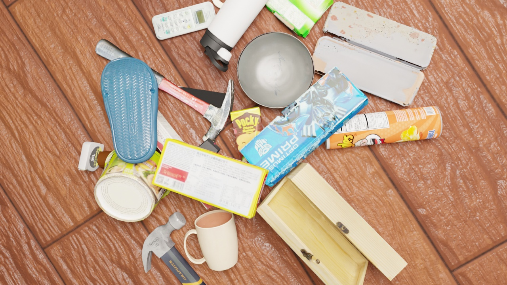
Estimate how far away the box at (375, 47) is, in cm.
71.5
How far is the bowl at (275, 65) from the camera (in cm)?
72.9
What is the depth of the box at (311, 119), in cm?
67.7
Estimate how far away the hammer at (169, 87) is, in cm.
77.1
